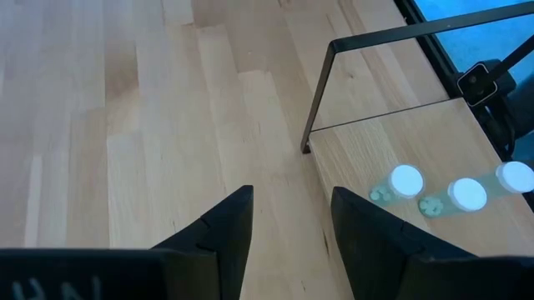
### In this picture, the white cap at pixel (465,191) is left of the gripper or right?
right

### Work out how far left or right the white-capped bottle at pixel (511,180) is from the claw. I need it in m.
right by 0.193 m

### Depth to the white cap at pixel (465,191), please. I need it in m.
0.220 m

### how far forward along the approach axis is the white-capped bottle at pixel (511,180) relative to the finger tips
I need it in m.
0.107 m

